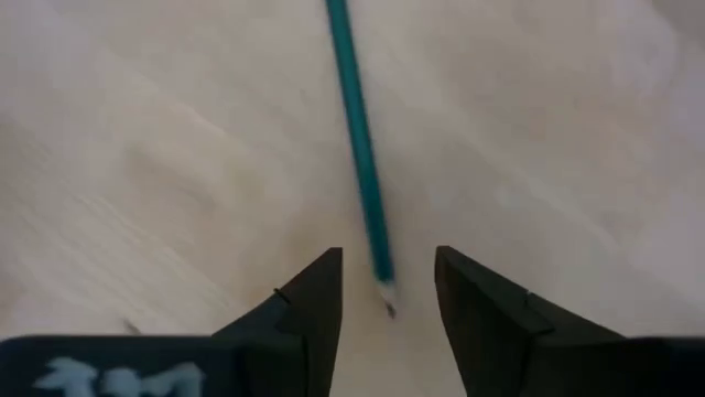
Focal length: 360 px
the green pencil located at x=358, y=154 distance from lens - 12.6 centimetres
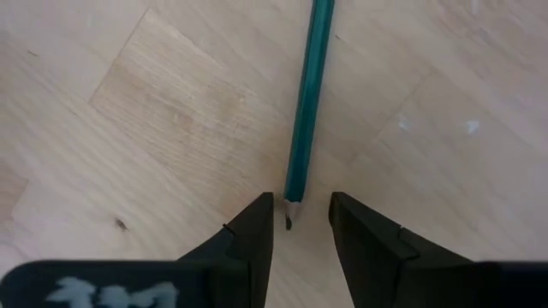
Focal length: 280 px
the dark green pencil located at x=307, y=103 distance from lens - 9.5 centimetres
